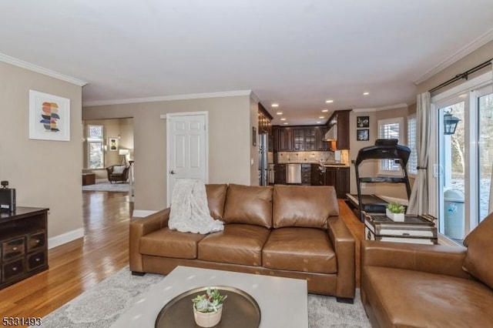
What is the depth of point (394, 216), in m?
2.441
